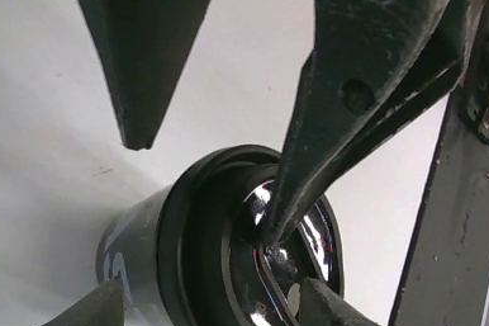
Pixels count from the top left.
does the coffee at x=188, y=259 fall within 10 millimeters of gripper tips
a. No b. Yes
a
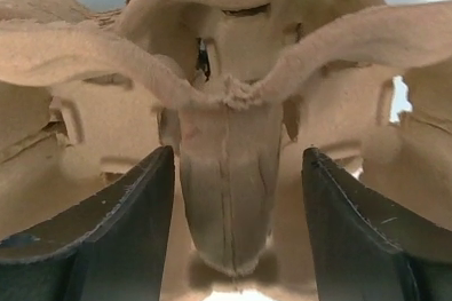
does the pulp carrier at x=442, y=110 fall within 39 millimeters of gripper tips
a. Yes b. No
b
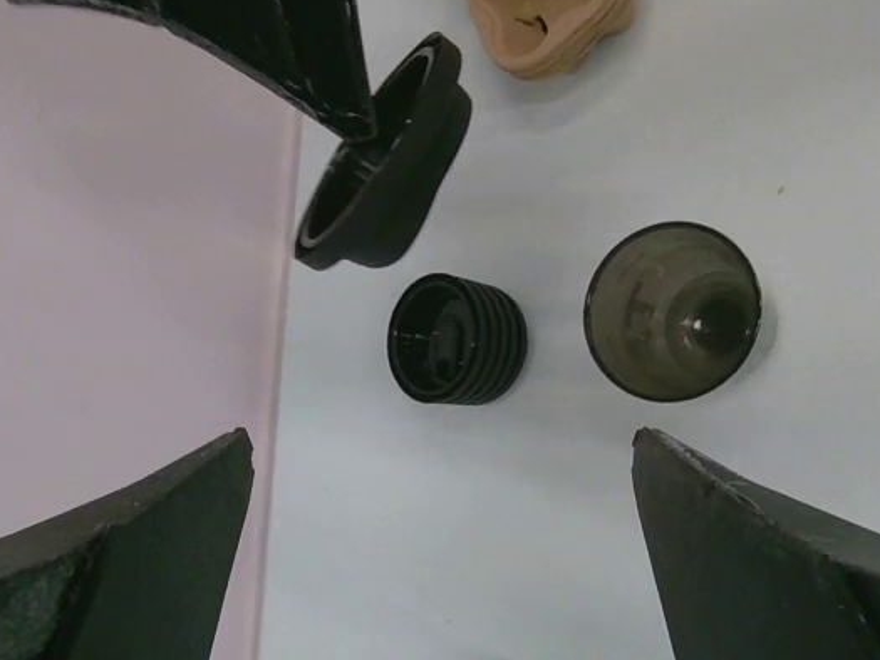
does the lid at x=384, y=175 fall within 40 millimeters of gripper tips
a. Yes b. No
b
